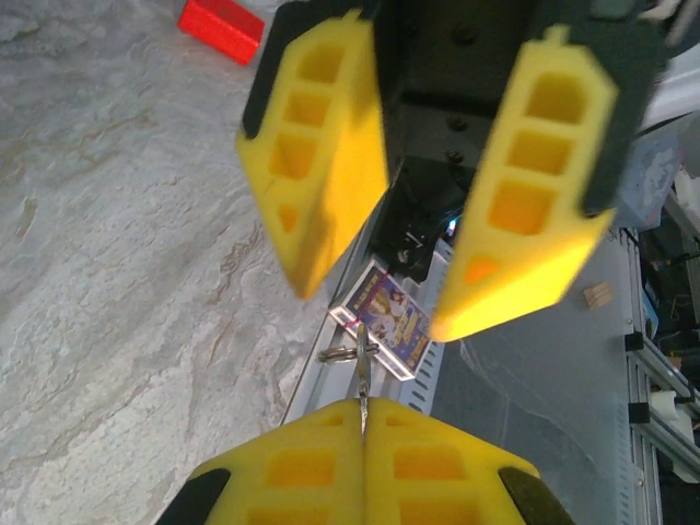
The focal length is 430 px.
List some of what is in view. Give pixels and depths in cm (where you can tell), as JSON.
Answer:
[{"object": "red block", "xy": [222, 27], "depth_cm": 33.7}, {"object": "key", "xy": [362, 377]}]

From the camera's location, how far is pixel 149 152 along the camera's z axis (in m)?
0.295

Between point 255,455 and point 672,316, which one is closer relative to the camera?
point 255,455

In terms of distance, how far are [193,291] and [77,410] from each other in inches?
3.66

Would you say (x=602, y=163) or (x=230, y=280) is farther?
(x=230, y=280)

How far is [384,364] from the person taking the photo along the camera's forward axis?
36.1 centimetres

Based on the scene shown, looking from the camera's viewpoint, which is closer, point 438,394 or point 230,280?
point 230,280

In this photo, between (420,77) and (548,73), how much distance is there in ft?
0.167

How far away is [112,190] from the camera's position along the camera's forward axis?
10.70 inches

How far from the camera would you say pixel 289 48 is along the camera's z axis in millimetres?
103

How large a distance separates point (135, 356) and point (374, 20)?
0.232 meters

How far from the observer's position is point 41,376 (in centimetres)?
22.2

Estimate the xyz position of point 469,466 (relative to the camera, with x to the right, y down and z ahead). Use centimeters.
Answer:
(1.7, 3.0, 6.4)

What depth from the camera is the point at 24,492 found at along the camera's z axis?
205 mm

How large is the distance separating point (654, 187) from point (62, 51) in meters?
0.902

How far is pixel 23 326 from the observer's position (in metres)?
0.224

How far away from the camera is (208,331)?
283 millimetres

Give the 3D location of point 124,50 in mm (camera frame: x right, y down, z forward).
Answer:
(-167, -153, 306)
